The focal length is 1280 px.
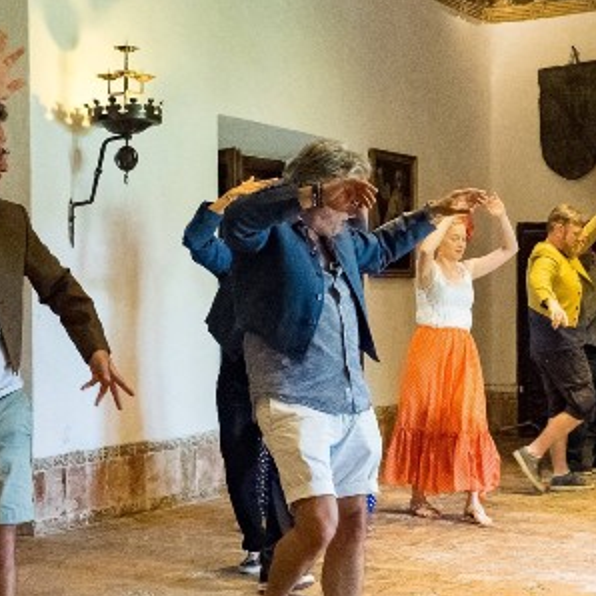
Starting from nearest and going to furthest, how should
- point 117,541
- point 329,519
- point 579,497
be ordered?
point 329,519 → point 117,541 → point 579,497

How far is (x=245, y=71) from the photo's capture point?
8.43 m

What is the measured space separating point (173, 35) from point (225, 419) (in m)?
3.25

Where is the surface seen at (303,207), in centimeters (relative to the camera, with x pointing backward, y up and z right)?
(-346, 24, 1)

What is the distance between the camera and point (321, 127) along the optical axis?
930cm

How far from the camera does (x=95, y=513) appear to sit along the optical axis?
711 centimetres

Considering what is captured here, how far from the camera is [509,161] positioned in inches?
469

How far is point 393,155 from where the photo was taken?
33.6 ft

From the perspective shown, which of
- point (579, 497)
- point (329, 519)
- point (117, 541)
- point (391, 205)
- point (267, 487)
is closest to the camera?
point (329, 519)

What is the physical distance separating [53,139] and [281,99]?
7.47 ft

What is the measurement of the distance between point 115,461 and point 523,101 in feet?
20.3

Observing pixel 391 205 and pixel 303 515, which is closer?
pixel 303 515

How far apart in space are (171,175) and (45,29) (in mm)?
1248

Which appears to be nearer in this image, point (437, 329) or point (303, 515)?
point (303, 515)

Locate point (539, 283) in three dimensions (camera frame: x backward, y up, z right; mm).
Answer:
(-7845, 90, 1476)

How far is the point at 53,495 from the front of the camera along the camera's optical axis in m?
6.84

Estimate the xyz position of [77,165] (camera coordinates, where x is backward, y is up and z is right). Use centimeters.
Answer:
(-711, 73, -122)

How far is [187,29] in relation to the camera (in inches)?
311

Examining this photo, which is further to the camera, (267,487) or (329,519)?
(267,487)

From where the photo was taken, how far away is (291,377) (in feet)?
11.9

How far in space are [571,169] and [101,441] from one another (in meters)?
5.97

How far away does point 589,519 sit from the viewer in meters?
7.07

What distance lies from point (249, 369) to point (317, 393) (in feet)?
0.75
